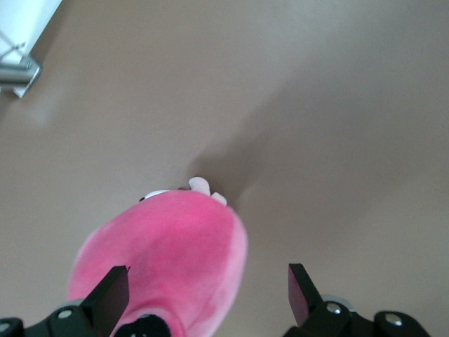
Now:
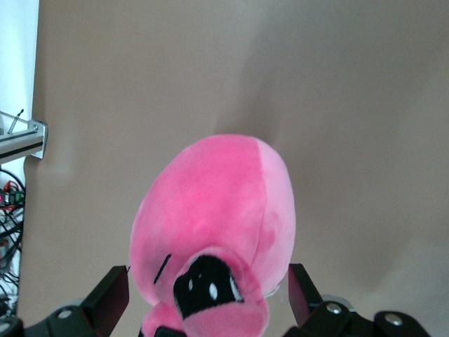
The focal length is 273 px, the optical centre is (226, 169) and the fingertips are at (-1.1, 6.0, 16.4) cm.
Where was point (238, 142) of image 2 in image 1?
[220, 212]
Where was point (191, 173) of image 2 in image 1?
[169, 226]
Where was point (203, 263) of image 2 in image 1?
[151, 323]
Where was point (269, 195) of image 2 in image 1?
[226, 275]
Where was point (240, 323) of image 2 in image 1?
out of view
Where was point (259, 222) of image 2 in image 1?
[208, 296]
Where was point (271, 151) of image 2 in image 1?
[243, 233]
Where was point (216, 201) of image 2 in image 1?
[181, 264]
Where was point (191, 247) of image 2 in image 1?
[144, 297]
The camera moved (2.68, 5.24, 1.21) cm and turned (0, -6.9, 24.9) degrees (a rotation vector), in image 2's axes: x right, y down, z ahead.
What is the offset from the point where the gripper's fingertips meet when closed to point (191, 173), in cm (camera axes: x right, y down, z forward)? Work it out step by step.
Same point in image 1: (169, 226)
Lens distortion: small
Corrected for the turn = (169, 226) rotated by (0, 6.9, -24.9) degrees = (230, 237)
Shift in y = 237 - 173 = 64 px
Pixels from centre = 237 - 169 = 68 px
Depth = (focal length * move down - pixels from centre * move ahead) / shift = (273 * 5.24 - 68 * 1.21) / 64 = (1430.52 - 82.28) / 64 = 1348.24 / 64 = 21.1 cm
Right of the camera = (x - centre x) * depth / focal length = (191 - 226) * 21.1 / 273 = -2.7 cm
Down from the camera = (y - centre y) * depth / focal length = (173 - 169) * 21.1 / 273 = 0.3 cm
From the fingertips = (right, down, depth) - fingertips = (-2.7, 0.3, 21.1) - (-1.1, 6.0, 16.4) = (-1.6, -5.7, 4.7) cm
If I closed now, would that point be between the fingertips? no
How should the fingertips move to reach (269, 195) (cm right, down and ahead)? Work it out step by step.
Same point in image 1: (226, 275)
Lens distortion: small
Corrected for the turn = (226, 275) rotated by (0, 6.9, -24.9) degrees = (304, 260)
Shift in y = 260 - 195 = 65 px
Pixels from centre = 260 - 169 = 91 px
Depth = (focal length * move down - pixels from centre * move ahead) / shift = (273 * 5.24 - 91 * 1.21) / 65 = (1430.52 - 110.11) / 65 = 1320.41 / 65 = 20.3 cm
Right of the camera = (x - centre x) * depth / focal length = (269 - 226) * 20.3 / 273 = 3.2 cm
Down from the camera = (y - centre y) * depth / focal length = (195 - 169) * 20.3 / 273 = 1.9 cm
From the fingertips = (right, down, depth) - fingertips = (3.2, 1.9, 20.3) - (-1.1, 6.0, 16.4) = (4.3, -4.1, 3.9) cm
If I closed now, would that point be between the fingertips? no
